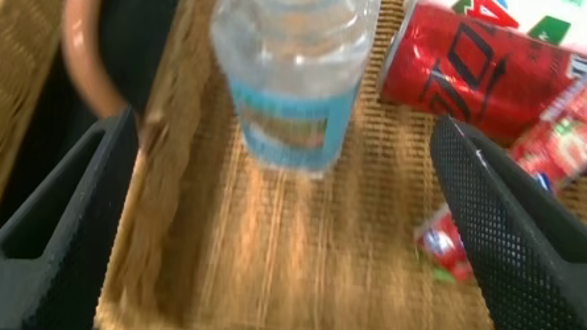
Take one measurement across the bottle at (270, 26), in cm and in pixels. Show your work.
True size ≈ 5.8 cm
Edge pixels: (213, 14), (371, 48)
Size in the image = sqrt((371 - 213)^2 + (48 - 14)^2) = 162 px
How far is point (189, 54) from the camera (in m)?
0.242
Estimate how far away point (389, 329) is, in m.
0.225
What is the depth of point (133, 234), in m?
0.199
